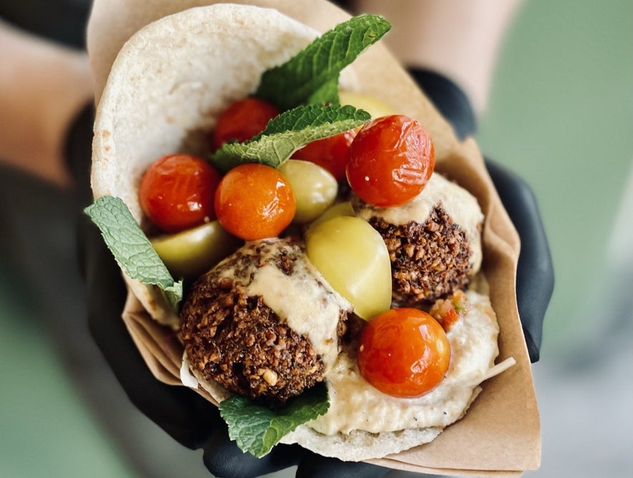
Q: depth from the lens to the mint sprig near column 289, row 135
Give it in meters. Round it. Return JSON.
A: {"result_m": 0.24}
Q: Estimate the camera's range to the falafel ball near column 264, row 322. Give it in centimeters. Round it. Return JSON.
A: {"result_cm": 23}
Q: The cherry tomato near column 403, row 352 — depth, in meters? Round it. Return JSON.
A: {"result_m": 0.24}
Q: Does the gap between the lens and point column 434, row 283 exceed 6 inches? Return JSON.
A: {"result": true}
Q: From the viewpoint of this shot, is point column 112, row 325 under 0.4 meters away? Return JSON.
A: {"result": true}
